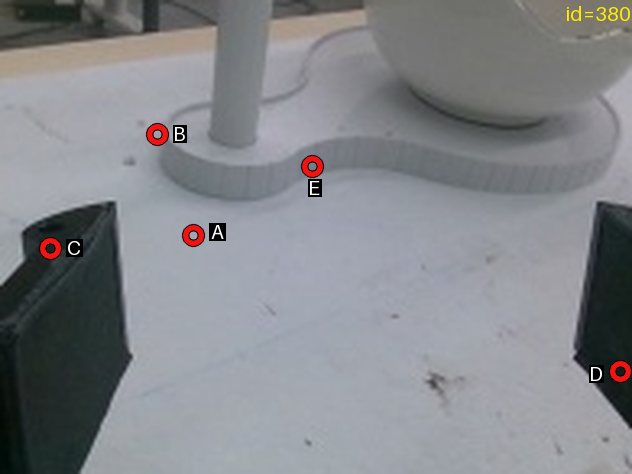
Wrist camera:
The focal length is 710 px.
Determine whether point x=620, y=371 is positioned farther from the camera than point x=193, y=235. No.
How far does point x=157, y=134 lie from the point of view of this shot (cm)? 31.5 cm.
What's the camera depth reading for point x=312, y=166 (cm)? 30.6 cm.
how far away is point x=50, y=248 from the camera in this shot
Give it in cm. 8.9 cm.
